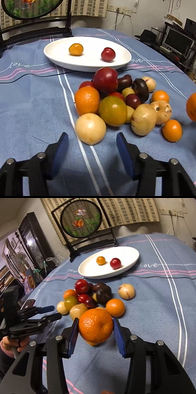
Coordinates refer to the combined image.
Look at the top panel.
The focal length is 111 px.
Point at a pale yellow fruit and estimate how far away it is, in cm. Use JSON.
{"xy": [91, 128], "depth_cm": 12.3}
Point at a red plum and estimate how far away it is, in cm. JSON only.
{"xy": [108, 54], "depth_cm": 26.5}
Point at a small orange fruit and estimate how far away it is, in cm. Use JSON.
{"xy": [75, 49], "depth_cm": 27.6}
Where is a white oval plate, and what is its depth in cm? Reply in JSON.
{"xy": [56, 51], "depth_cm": 29.2}
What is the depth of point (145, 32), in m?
0.999
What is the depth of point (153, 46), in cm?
100.5
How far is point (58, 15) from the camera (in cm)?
75.8
